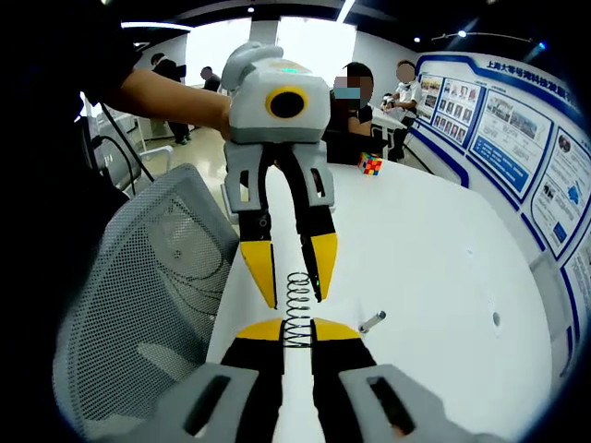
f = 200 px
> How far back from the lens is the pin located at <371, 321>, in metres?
0.220m
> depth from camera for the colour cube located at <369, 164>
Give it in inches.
22.3in
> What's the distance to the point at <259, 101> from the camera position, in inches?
4.1in
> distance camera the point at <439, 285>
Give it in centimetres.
30.8cm
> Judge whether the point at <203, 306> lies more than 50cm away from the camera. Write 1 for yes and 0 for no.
0
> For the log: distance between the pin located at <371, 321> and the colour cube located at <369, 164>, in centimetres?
49.2cm
